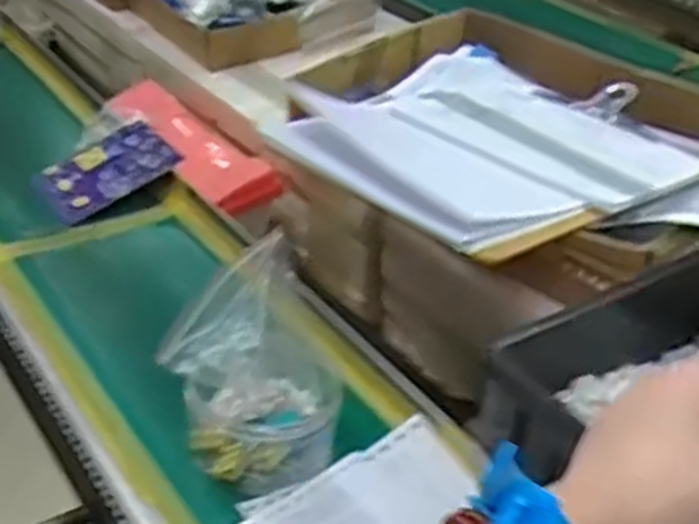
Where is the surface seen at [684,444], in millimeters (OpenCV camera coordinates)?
(128, 72, 372)

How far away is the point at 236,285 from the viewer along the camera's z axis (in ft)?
1.85

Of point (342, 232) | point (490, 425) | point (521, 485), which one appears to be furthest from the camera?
point (342, 232)

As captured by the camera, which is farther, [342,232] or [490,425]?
[342,232]

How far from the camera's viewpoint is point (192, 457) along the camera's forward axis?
0.59 m

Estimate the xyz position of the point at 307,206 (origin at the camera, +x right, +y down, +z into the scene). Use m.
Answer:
(-0.043, -0.050, 0.894)

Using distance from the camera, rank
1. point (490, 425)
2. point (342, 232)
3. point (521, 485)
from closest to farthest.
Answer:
point (521, 485)
point (490, 425)
point (342, 232)

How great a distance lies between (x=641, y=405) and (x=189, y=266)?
419 mm

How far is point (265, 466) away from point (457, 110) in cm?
36.2

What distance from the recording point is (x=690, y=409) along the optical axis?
38.0 cm

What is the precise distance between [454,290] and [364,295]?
0.415 ft

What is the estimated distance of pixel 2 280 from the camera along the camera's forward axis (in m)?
0.74

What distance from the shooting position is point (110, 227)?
796 mm

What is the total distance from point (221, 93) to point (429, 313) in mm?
345

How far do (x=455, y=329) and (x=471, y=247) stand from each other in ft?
0.62

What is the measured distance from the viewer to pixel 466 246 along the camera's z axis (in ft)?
1.93

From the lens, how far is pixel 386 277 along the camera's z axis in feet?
2.74

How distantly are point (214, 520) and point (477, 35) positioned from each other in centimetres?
57.5

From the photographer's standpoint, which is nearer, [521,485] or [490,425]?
[521,485]

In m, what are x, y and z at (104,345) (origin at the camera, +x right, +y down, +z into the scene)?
(-0.182, 0.062, 0.662)

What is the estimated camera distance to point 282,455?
0.58m

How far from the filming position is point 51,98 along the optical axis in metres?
1.12
